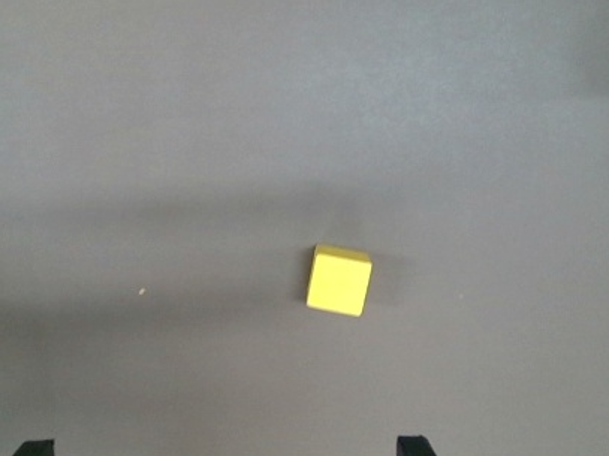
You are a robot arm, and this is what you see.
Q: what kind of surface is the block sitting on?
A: a plain grey surface
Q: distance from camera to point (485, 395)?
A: 581 mm.
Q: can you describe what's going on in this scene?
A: the camera is looking down at a mostly empty grey surface with a single yellow block near the middle. soft shadows fall across the surface, and there's a tiny pale speck off to the left. two dark tips, probably the gripper's fingers, poke in at the bottom edge.
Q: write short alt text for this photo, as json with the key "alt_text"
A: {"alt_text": "a small yellow block on a plain grey surface, with dark gripper tips at the bottom edge"}
